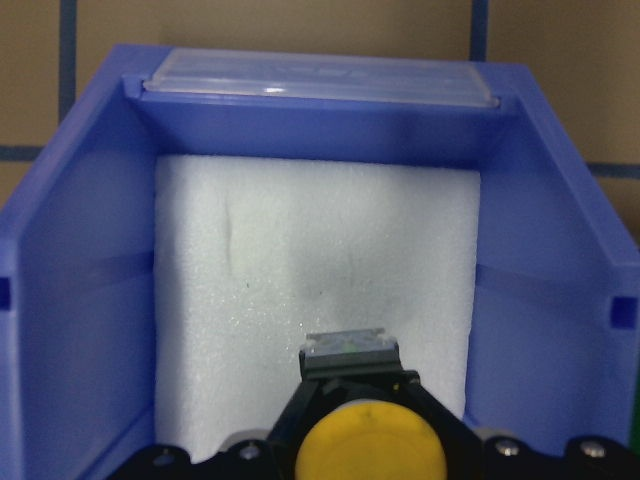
**Question:** What depth would a depth sensor at the camera report for the spot at [305, 265]? Measure in centimetres.
**Answer:** About 25.9 cm

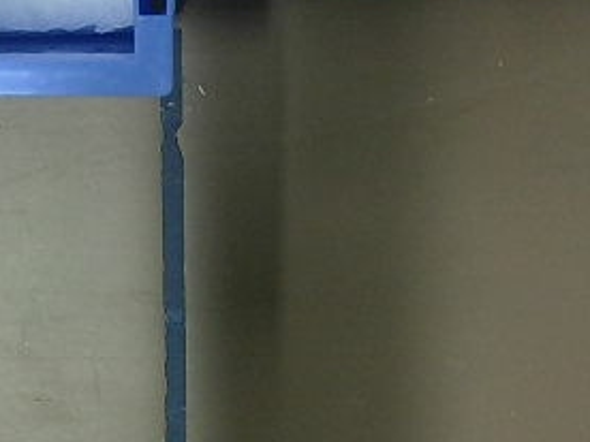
**Question:** What depth would a depth sensor at the camera report for the spot at [338, 174]? Measure in centimetres.
**Answer:** About 45.0 cm

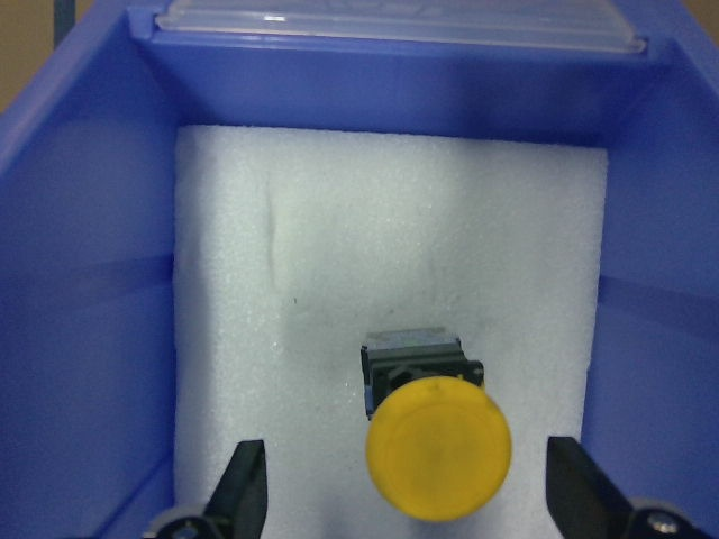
**Question:** What depth would a depth sensor at the camera report for the spot at [594, 160]? Measure in centimetres.
**Answer:** About 21.1 cm

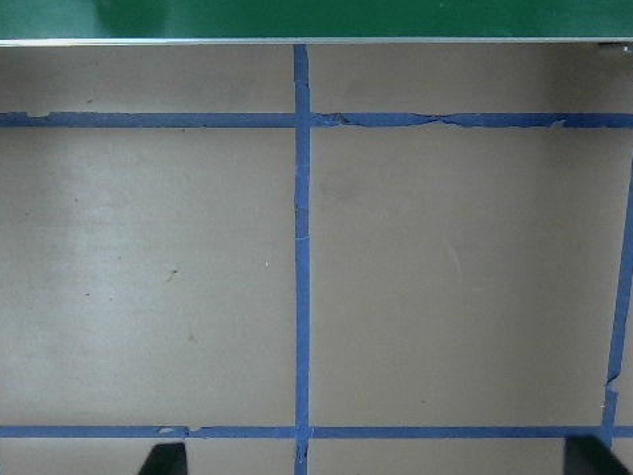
**Question:** What depth would a depth sensor at the camera report for the spot at [541, 290]? Measure in centimetres.
**Answer:** About 44.7 cm

